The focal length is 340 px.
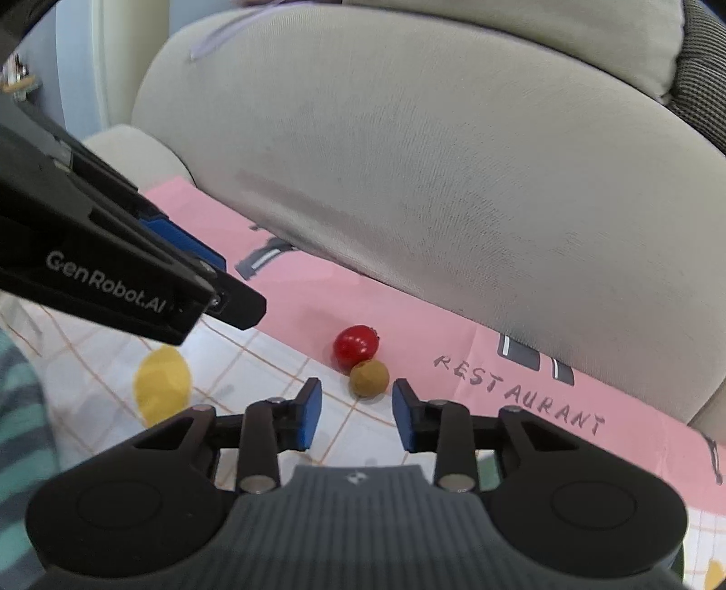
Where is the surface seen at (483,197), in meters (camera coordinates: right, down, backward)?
(0.107, -0.094, -0.273)

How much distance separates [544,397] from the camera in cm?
24.5

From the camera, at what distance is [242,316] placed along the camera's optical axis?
0.403ft

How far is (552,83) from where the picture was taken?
0.719 feet

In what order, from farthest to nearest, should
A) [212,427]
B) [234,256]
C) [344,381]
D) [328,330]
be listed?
[234,256] > [328,330] > [344,381] > [212,427]

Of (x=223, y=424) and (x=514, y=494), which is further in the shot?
(x=223, y=424)

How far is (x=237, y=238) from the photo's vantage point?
342 mm

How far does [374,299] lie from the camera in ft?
1.045

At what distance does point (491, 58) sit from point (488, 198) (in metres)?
0.138

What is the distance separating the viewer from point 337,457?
8.10 inches

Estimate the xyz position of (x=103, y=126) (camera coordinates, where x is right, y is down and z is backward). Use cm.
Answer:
(-137.6, -95.5, -124.0)

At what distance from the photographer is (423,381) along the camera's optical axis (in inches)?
9.77

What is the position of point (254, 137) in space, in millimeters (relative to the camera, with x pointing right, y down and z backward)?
(-121, -192, -344)

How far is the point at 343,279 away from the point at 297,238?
7.6cm

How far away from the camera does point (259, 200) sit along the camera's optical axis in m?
0.370

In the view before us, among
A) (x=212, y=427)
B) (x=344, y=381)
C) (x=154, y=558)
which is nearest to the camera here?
(x=154, y=558)

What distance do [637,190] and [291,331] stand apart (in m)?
0.329

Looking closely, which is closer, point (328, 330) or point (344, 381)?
point (344, 381)

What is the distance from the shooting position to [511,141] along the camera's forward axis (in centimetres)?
24.8

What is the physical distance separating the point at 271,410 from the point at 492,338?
0.252 m

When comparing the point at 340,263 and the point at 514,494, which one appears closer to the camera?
the point at 514,494

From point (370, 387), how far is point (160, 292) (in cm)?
18.0

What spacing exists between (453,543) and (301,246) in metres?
0.349
